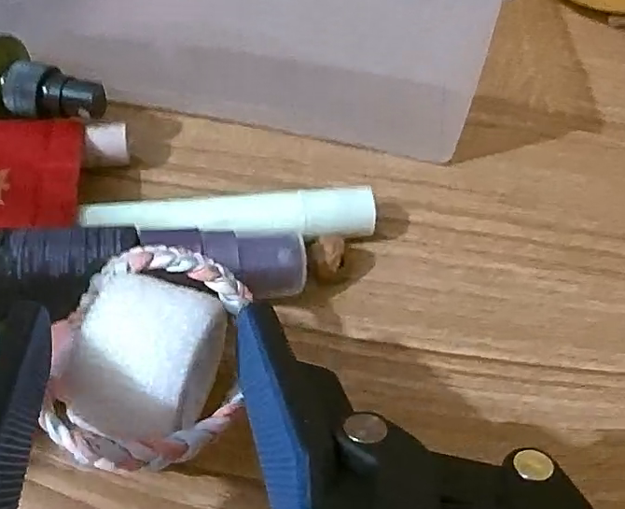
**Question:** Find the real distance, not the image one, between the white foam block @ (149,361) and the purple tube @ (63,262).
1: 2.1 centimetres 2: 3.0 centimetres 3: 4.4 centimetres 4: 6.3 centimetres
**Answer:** 3

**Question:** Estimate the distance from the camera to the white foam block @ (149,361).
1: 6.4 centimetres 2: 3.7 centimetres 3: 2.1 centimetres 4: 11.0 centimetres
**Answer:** 4

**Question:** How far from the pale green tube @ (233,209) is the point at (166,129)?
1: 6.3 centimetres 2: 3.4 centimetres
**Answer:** 1

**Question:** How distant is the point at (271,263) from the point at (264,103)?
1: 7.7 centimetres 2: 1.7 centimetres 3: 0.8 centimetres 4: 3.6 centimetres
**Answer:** 1

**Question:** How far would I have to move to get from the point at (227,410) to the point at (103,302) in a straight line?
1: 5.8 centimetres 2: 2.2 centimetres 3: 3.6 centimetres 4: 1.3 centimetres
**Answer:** 3

